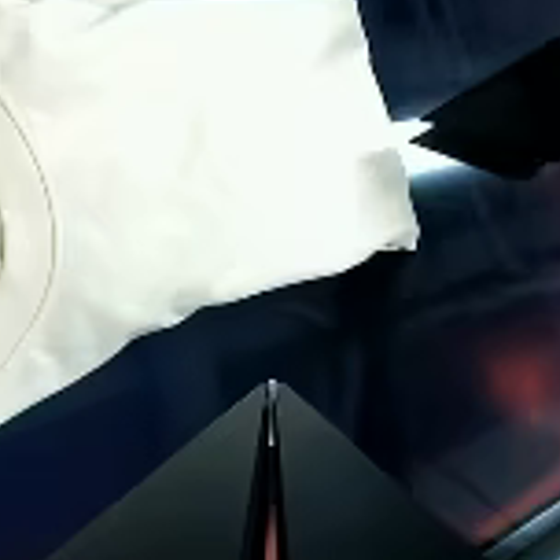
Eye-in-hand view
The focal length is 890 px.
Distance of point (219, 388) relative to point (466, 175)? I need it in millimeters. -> 257 millimetres
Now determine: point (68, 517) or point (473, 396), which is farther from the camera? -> point (473, 396)
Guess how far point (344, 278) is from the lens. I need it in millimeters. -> 540 millimetres
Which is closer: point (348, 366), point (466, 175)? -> point (348, 366)
